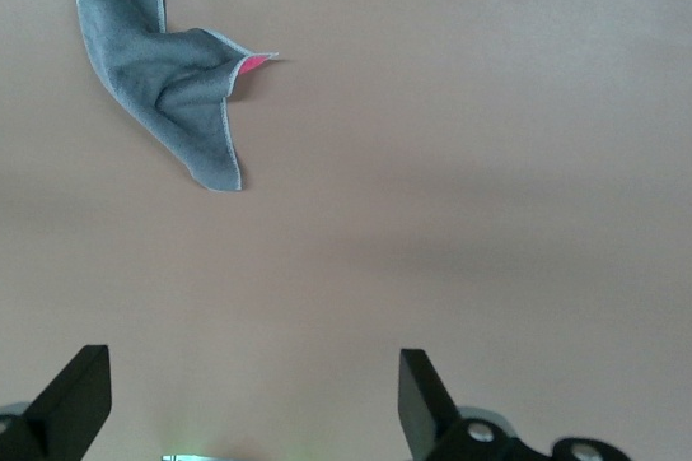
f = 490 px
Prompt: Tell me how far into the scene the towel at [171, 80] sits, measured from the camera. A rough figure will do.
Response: 0.53 metres

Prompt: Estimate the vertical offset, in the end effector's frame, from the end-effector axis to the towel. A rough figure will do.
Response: up: 0.12 metres

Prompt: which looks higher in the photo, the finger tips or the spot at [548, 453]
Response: the finger tips

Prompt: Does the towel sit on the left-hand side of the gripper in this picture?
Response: yes

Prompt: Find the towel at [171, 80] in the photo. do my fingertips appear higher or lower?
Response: lower

